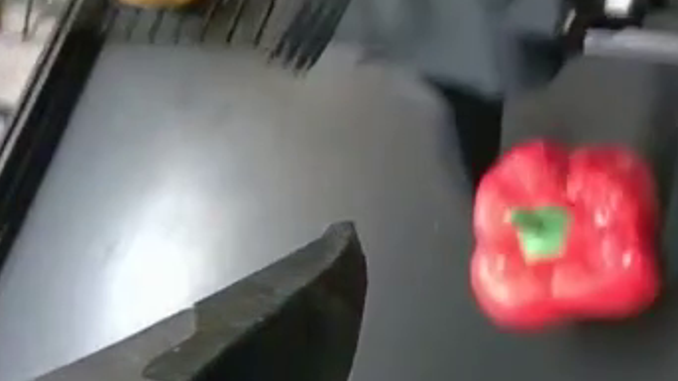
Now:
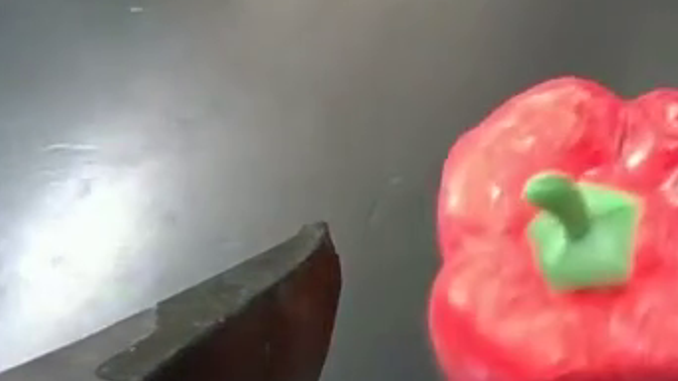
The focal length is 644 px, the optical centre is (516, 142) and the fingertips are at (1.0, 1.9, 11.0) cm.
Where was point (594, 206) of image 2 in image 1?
[550, 212]
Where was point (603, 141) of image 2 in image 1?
[555, 182]
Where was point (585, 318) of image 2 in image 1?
[544, 276]
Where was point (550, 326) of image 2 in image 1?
[527, 280]
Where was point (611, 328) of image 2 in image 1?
[557, 280]
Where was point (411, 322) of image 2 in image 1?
[457, 271]
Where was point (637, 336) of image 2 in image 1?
[570, 284]
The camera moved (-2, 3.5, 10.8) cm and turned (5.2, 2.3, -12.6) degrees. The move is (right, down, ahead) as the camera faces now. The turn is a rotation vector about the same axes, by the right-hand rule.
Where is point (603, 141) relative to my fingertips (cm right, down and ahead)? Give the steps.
In image 1: (555, 182)
Lens distortion: small
Corrected for the turn = (555, 182) rotated by (-5.2, -2.3, 12.6) degrees = (513, 245)
Disparity in y = 245 − 141 = 104 px
Pixels from centre = 245 − 142 = 103 px
Depth = (focal length × move down − pixels from centre × move ahead) ÷ disparity = (644 × 3.5 − 103 × 10.8) ÷ 104 = (2254 − 1112.4) ÷ 104 = 1141.6 ÷ 104 = 11.0 cm
Right of the camera = (x − centre x) × depth ÷ focal length = (603 − 516) × 11.0 ÷ 644 = 1.5 cm
Down from the camera = (y − centre y) × depth ÷ focal length = (141 − 142) × 11.0 ÷ 644 = 0.0 cm
Offset = (right, down, depth) − fingertips = (1.5, 0.0, 11.0) − (1.0, 1.9, 11.0) = (0.5, -1.9, 0.0) cm
If I closed now, would that point be between the fingertips? maybe
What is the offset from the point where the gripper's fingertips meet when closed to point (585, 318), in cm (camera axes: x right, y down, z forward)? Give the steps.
In image 1: (544, 276)
Lens distortion: small
Corrected for the turn = (544, 276) rotated by (-5.2, -2.3, 12.6) degrees = (482, 338)
Disparity in x = 482 − 585 = -103 px
Pixels from centre = 482 − 516 = -34 px
Depth = (focal length × move right − pixels from centre × move ahead) ÷ disparity = (644 × (-2) − (-34) × 10.8) ÷ (-103) = (-1288 − (-367.2)) ÷ (-103) = -920.8 ÷ (-103) = 8.9 cm
Right of the camera = (x − centre x) × depth ÷ focal length = (585 − 516) × 8.9 ÷ 644 = 1.0 cm
Down from the camera = (y − centre y) × depth ÷ focal length = (318 − 142) × 8.9 ÷ 644 = 2.4 cm
Offset = (right, down, depth) − fingertips = (1.0, 2.4, 8.9) − (1.0, 1.9, 11.0) = (0.0, 0.5, -2.1) cm
If I closed now, would that point be between the fingertips? yes
